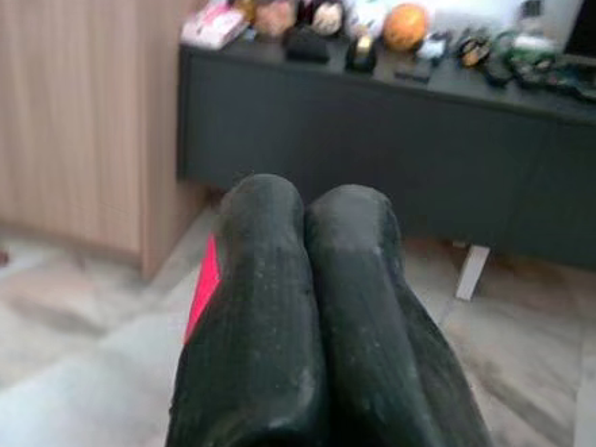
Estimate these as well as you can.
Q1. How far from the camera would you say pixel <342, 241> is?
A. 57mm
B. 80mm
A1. B.

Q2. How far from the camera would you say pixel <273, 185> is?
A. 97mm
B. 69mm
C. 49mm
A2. A.

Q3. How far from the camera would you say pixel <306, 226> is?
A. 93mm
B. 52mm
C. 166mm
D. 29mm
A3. A.

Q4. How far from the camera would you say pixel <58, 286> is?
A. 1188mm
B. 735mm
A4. A.

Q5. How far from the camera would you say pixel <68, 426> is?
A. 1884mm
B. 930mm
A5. B.

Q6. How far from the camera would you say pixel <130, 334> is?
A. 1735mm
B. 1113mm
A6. B.

